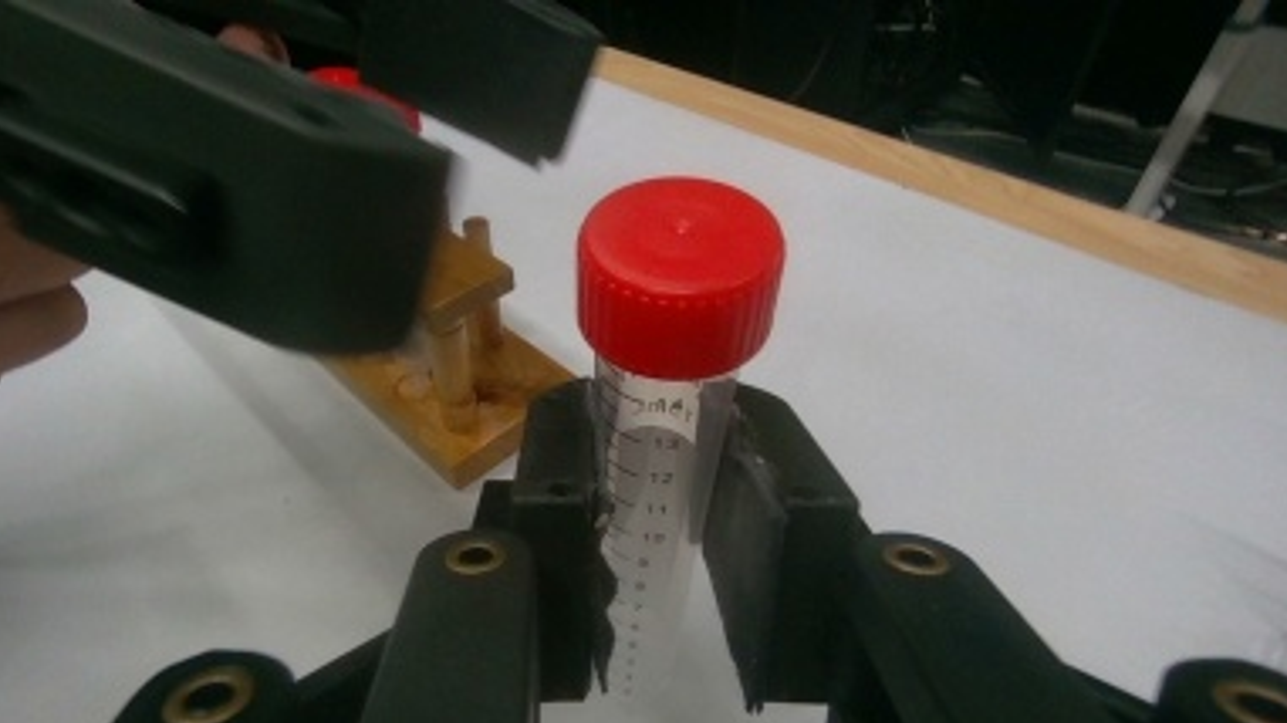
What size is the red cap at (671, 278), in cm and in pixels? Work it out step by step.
True size ≈ 1.6 cm
Opposite edges: (579, 278), (778, 278)
Apparent size = 778 - 579 = 199 px
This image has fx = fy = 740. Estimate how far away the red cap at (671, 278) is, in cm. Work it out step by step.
Depth = focal length * true size / apparent size = 740 * 1.6 / 199 = 5.9 cm
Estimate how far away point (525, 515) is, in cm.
7.6
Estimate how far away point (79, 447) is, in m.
0.304
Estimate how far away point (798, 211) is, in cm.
41.9
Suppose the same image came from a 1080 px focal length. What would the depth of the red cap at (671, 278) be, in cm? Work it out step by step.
Depth = focal length * true size / apparent size = 1080 * 1.6 / 199 = 8.7 cm
